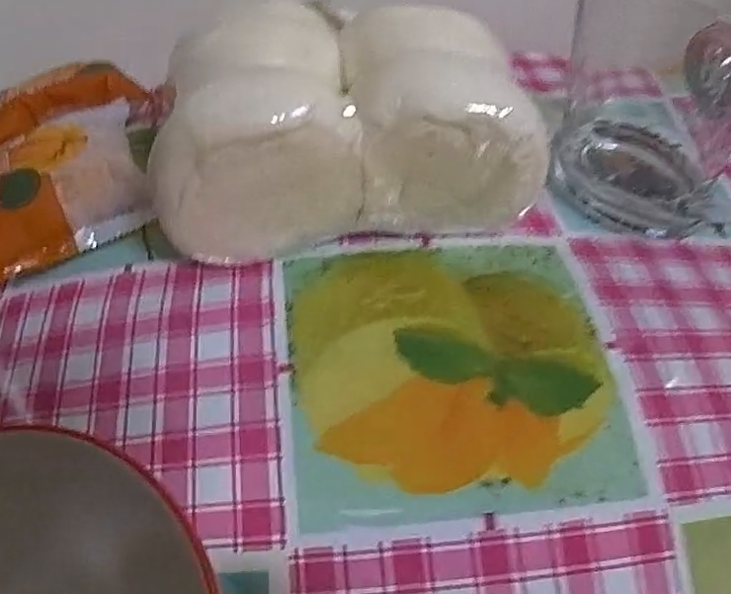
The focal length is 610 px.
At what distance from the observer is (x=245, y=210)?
8.57 inches

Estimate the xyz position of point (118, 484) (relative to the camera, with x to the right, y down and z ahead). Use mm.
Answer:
(-56, 41, 125)

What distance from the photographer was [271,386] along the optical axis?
0.201 m

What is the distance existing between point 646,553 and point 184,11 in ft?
1.217

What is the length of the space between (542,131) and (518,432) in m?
0.110

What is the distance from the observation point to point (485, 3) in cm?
37.0

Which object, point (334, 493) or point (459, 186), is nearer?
point (334, 493)

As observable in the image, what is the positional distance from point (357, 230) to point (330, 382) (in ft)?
0.225

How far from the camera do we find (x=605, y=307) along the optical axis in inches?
8.96

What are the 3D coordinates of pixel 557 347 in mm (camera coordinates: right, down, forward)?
(69, 15, 213)

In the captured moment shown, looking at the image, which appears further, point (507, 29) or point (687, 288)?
point (507, 29)

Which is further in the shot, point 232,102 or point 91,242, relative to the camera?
point 91,242

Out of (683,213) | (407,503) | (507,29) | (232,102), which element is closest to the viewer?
(407,503)

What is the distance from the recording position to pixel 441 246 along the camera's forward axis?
0.249 m

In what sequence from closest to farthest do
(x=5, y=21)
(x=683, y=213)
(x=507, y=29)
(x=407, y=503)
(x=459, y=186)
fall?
(x=407, y=503) < (x=459, y=186) < (x=683, y=213) < (x=5, y=21) < (x=507, y=29)

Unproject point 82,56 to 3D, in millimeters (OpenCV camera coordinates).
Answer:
(-169, -169, 347)

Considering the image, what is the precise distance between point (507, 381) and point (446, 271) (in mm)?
53

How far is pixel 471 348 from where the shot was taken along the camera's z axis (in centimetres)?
21.2

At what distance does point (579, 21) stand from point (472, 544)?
21.2 centimetres

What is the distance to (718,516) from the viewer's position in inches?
6.77

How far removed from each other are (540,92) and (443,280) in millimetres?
180

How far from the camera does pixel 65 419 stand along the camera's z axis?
19.5 centimetres

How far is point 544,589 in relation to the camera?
0.158 meters
